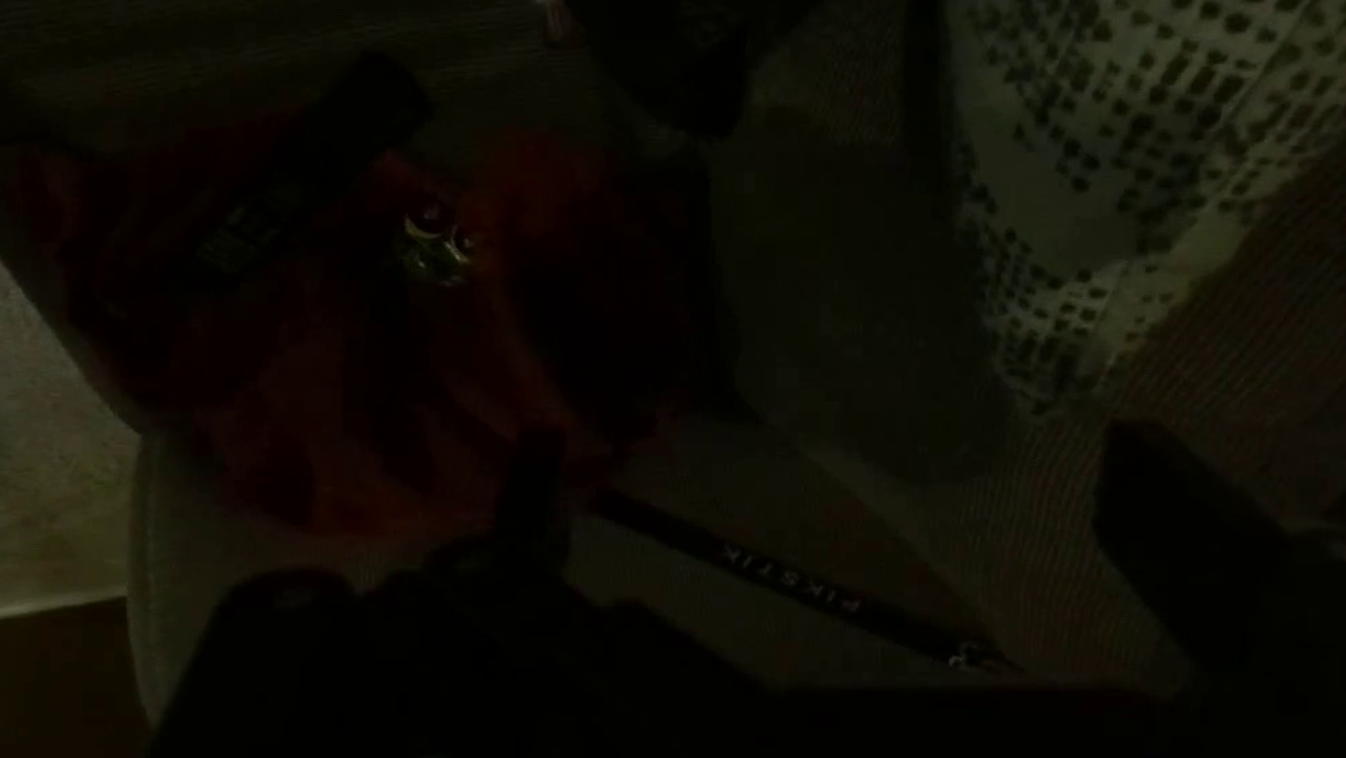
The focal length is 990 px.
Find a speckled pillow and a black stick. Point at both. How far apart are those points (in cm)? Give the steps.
Speckled pillow: pixel (1148, 106), depth ~ 23.5 cm
Black stick: pixel (782, 574), depth ~ 83.6 cm
Offset across the image ~ 25.2 cm
Depth offset = 83.6 - 23.5 = 60.1 cm
Straight-line distance = sqrt(offset across the image**2 + depth offset**2) = sqrt(25.2**2 + 60.1**2) = 65.2 cm
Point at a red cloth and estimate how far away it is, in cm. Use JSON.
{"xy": [347, 364], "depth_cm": 77.0}
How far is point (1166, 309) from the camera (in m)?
0.277
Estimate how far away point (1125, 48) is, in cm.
23.4
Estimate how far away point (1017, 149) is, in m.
0.289
